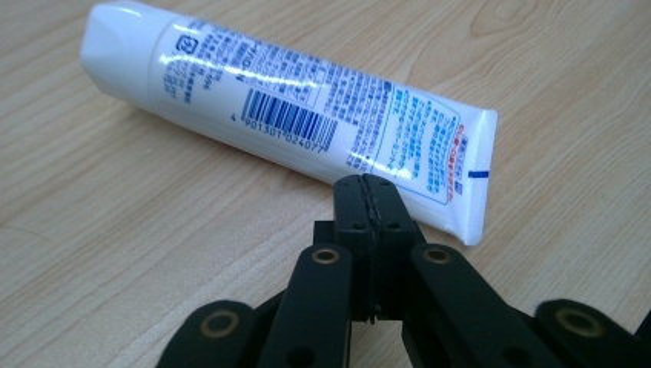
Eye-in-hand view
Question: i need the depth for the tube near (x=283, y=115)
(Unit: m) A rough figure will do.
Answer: The depth is 0.11 metres.

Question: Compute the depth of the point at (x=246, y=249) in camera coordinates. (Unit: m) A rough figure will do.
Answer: 0.12 metres, roughly.

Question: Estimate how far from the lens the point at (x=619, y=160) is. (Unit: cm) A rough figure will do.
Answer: I'd estimate 15 centimetres.

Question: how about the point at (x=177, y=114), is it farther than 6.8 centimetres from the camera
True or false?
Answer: true

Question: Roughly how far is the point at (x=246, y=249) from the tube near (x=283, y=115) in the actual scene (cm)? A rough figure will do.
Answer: I get 5 centimetres.

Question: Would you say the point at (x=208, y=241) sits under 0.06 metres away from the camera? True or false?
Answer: false

